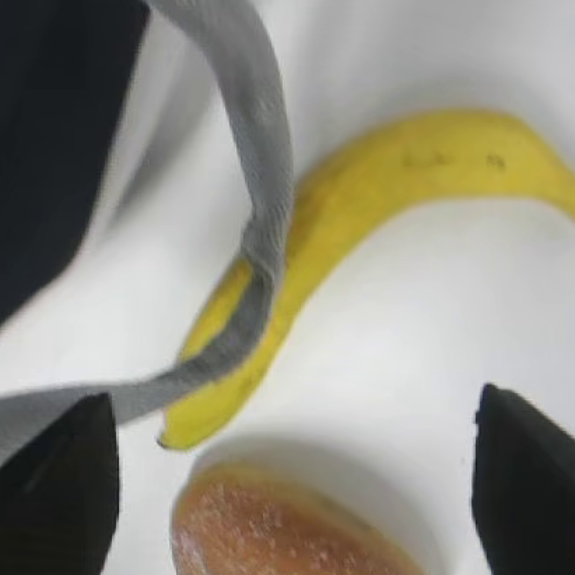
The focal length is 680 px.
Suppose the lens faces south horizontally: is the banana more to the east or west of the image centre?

West

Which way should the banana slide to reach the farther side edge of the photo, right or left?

Left

